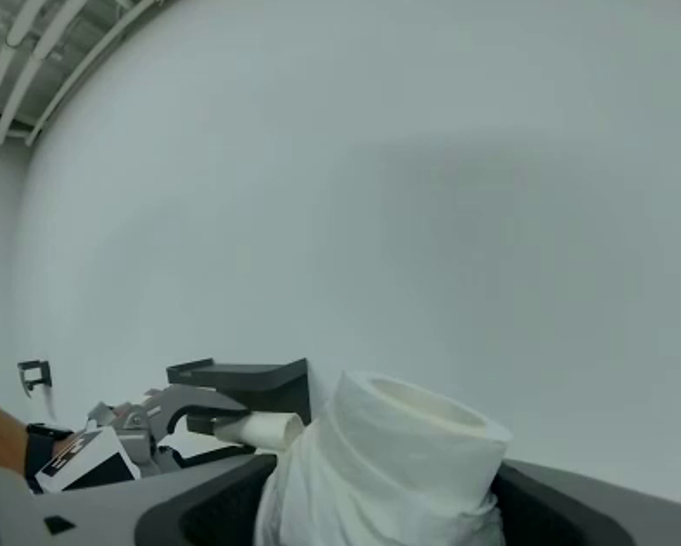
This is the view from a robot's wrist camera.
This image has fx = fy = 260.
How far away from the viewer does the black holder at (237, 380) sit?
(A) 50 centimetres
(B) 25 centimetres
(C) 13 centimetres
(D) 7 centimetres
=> B
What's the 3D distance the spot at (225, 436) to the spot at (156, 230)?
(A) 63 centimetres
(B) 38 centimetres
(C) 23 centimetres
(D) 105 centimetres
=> B
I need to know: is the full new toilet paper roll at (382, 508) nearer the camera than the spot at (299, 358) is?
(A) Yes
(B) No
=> A
